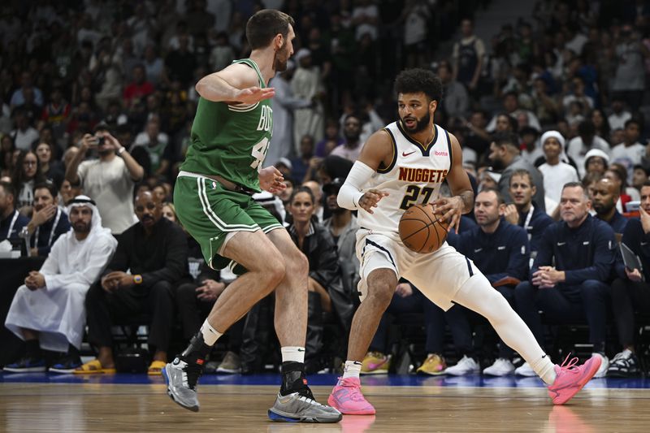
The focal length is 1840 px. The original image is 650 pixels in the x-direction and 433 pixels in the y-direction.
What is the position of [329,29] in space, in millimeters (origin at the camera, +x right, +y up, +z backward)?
(79, 3308, -32528)

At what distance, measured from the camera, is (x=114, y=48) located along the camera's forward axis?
36030 millimetres

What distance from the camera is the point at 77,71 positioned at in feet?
120

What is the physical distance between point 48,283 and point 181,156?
1135cm

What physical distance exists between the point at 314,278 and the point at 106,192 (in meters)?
3.85

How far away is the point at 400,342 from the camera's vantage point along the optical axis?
17577mm

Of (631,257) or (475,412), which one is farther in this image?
(631,257)

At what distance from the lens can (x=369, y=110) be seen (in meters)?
29.1

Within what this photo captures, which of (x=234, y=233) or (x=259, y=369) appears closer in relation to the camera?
(x=234, y=233)

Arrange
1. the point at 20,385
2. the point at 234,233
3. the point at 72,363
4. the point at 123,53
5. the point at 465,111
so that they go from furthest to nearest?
the point at 123,53, the point at 465,111, the point at 72,363, the point at 20,385, the point at 234,233

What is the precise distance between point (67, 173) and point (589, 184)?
241 inches

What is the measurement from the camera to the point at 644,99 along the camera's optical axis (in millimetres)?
29733

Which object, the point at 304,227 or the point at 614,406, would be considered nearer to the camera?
the point at 614,406

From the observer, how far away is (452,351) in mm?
17958

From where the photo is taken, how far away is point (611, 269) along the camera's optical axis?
16.2 meters

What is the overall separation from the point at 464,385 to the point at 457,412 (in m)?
3.82

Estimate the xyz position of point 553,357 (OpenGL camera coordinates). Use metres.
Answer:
(2.10, -1.30, -16.86)

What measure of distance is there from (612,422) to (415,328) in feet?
28.2

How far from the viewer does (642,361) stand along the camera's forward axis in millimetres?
16349

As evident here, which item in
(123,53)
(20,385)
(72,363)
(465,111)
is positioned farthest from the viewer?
(123,53)

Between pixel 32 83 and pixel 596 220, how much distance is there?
2165 cm

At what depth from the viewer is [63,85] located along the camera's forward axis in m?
36.2

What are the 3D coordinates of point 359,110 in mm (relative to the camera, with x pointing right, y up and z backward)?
(546, 1682, -29027)
